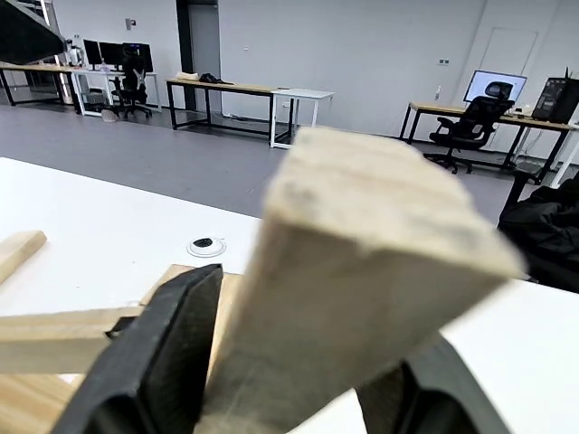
Prompt: does the tilted leg seen at x=362, y=272 sit further than 3 centimeters away from the lens
Yes or no?
Response: Yes.

Prompt: How far into the scene is the crossbar seen at x=54, y=335, counting from the camera (cm)?
Response: I'd say 14.0 centimeters.

Prompt: Checking: how far is the spot at pixel x=142, y=289 from my camera right now (cm)?
Response: I'd estimate 33.2 centimeters.

Prompt: Q: distance between the crossbar seen at x=54, y=335 and the tilted leg seen at x=362, y=272 (cm)?
Response: Close to 16.8 centimeters.

Prompt: How far does the camera sit from the spot at pixel x=16, y=39 (cm)?
Response: The camera is 14.3 centimeters from the spot at pixel x=16, y=39.

Prompt: Using depth, how far is the spot at pixel x=175, y=216 from the spot at pixel x=30, y=306 (cm)?
Response: approx 22.9 centimeters

Prompt: distance the spot at pixel x=16, y=39 and the spot at pixel x=13, y=39
(in cm)
Response: Roughly 0.2 centimeters.

Prompt: Need to know if the spot at pixel x=13, y=39 is further from the camera than the spot at pixel x=175, y=216. Yes or no?
Response: No.

